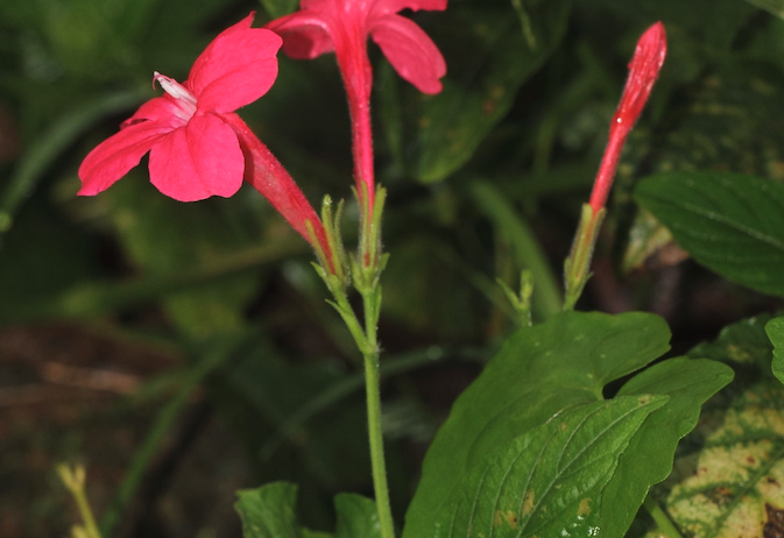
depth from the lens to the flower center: Roughly 23.2cm
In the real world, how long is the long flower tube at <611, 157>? Roughly 5.5cm
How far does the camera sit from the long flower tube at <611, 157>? Roughly 24.1cm
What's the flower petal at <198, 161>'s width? Roughly 1.5cm
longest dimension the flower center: Roughly 1.0cm
